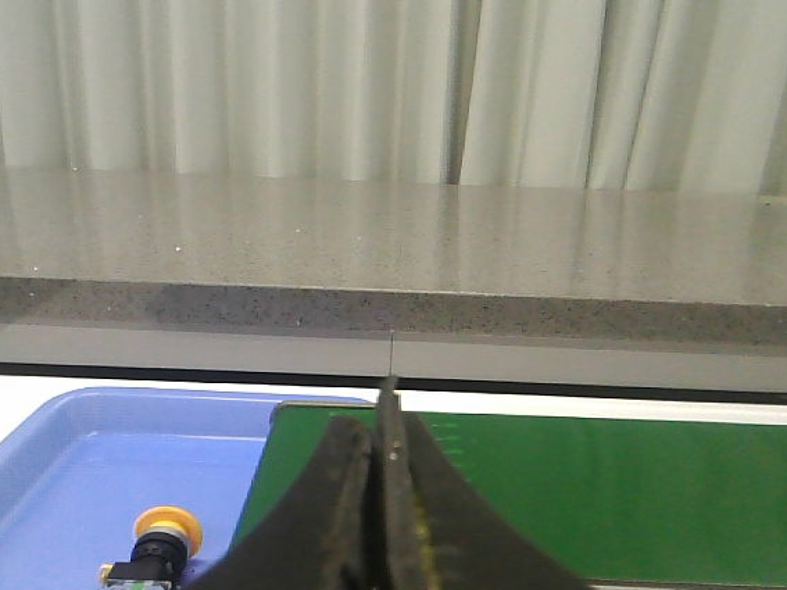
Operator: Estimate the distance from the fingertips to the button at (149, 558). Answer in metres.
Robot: 0.27 m
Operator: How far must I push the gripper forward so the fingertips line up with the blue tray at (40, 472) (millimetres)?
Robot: 289 mm
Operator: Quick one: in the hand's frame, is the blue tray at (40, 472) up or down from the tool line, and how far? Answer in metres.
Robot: down 0.19 m
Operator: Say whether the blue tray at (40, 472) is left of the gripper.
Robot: yes
